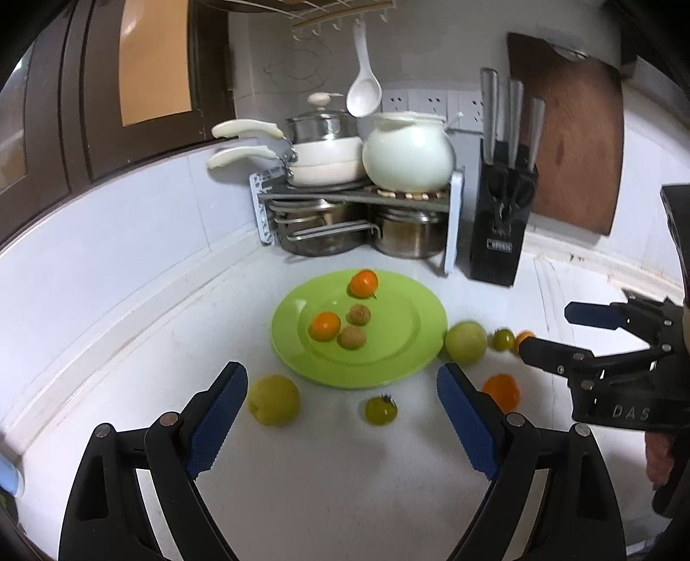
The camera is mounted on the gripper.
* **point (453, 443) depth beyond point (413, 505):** 4.1 centimetres
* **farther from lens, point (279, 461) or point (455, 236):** Point (455, 236)
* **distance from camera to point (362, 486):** 17.5 centimetres
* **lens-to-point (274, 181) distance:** 51.9 centimetres
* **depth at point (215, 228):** 47.0 centimetres
